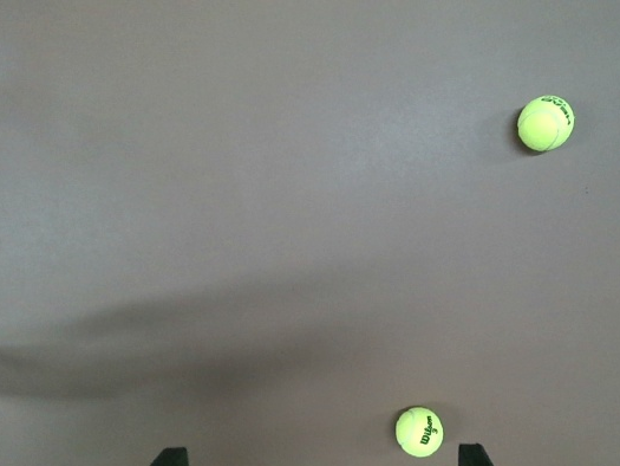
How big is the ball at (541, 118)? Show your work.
Real size ≈ 6.5 cm
Endpoints: (527, 104), (564, 141)
Apparent size = √((564 − 527)² + (141 − 104)²) = 52 px
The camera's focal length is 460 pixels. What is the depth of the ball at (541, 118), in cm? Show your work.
Distance = focal length × real size ÷ apparent size = 460 × 6.5 ÷ 52 = 57.5 cm
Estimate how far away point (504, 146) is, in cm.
61.6
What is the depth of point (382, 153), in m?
0.618
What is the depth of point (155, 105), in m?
0.604
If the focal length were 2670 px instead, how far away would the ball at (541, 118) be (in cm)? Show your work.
Distance = focal length × real size ÷ apparent size = 2670 × 6.5 ÷ 52 = 333.8 cm
